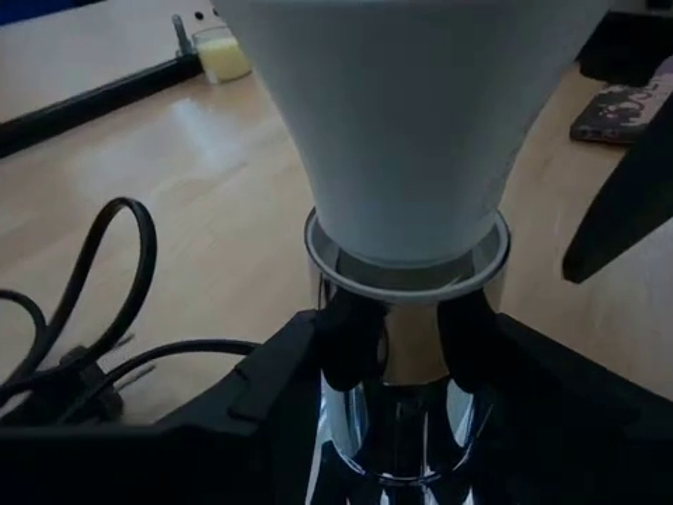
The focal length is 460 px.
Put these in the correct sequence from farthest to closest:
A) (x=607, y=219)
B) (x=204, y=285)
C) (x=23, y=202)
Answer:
(x=23, y=202) → (x=204, y=285) → (x=607, y=219)

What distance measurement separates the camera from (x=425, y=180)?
0.066m

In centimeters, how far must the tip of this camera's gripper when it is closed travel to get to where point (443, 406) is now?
1.9

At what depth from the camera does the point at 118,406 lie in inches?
6.37

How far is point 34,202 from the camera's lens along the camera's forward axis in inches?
12.01

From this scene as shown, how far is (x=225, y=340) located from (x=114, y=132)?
0.977 feet

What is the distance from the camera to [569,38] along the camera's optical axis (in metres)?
0.055

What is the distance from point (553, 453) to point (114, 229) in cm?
25.2

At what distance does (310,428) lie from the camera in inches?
3.40

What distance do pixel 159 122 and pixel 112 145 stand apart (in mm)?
46

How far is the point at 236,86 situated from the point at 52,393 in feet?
1.182

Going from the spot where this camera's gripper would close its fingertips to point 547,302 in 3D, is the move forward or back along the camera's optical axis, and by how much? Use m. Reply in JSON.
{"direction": "forward", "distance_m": 0.063}

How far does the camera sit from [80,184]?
0.318 meters

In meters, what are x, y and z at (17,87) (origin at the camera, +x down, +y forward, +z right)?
(-0.187, 0.533, -0.361)

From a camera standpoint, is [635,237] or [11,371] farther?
[11,371]

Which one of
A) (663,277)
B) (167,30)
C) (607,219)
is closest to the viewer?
(607,219)

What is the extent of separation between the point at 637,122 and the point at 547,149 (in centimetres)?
5.2

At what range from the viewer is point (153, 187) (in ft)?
0.980

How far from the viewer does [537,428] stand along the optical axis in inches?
3.05

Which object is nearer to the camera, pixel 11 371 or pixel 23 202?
pixel 11 371

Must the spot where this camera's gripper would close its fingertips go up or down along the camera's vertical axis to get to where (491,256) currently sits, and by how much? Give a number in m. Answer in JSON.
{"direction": "up", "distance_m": 0.019}

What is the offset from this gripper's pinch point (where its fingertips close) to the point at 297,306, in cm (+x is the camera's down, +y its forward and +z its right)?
(0.2, 8.2, -3.2)

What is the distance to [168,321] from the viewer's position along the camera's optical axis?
0.640 feet

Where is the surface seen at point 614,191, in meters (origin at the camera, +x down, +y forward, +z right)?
(-0.013, 0.096, 0.061)

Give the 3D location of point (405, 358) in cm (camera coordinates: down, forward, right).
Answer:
(2.1, 8.8, 1.4)

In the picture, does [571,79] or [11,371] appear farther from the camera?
[571,79]

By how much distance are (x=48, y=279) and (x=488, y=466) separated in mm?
221
